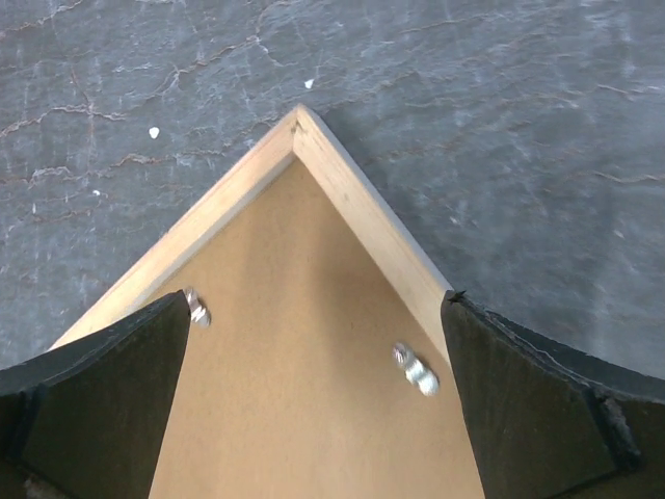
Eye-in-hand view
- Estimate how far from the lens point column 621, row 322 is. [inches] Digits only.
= 6.4
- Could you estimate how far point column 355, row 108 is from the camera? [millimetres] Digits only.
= 205
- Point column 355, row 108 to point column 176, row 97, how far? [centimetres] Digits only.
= 10.8
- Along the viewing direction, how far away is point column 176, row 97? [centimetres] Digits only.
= 24.7
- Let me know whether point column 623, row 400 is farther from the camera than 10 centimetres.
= No.
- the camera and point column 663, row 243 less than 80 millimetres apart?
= No.
